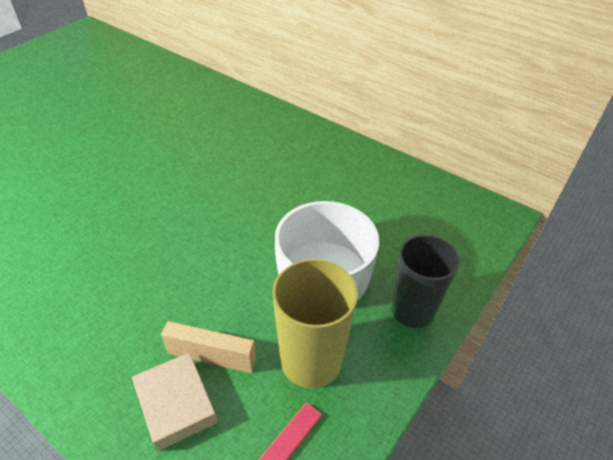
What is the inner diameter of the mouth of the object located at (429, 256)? around 3.2 inches
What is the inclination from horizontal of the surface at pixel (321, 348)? around 87 degrees
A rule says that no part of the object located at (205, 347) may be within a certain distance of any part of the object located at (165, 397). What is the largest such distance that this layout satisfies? around 0.2 inches
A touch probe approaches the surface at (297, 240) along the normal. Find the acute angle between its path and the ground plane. around 6 degrees
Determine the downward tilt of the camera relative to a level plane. around 46 degrees
